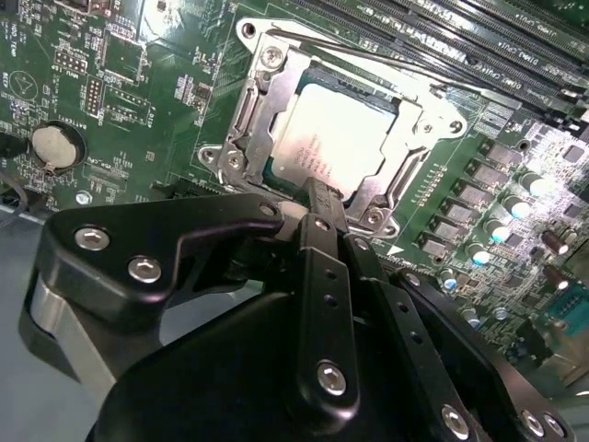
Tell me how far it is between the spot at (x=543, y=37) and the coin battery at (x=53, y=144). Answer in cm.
Approx. 20.9 centimeters.
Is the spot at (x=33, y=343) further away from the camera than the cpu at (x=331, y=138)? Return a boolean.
False
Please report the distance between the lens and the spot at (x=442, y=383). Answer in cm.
Approx. 7.3 centimeters.
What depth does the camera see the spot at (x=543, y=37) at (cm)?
Approx. 13.7 centimeters.
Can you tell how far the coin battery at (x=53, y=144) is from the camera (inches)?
Approx. 6.5 inches.
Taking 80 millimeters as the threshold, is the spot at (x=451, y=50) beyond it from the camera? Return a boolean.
True
